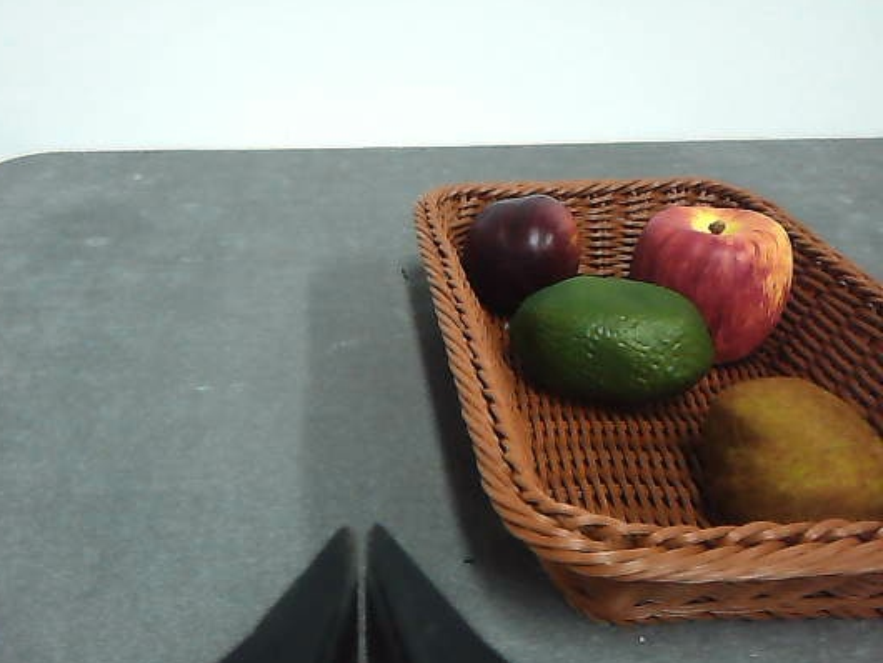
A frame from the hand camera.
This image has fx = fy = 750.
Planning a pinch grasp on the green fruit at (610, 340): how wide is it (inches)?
About 2.1 in across.
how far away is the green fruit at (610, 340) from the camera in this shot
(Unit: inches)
It's about 12.2 in away.
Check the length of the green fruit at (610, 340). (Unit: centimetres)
Somewhere around 8.2 cm.
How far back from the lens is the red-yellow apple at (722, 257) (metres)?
About 0.333 m.
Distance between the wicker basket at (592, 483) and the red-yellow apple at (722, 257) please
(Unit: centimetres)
12.1 cm
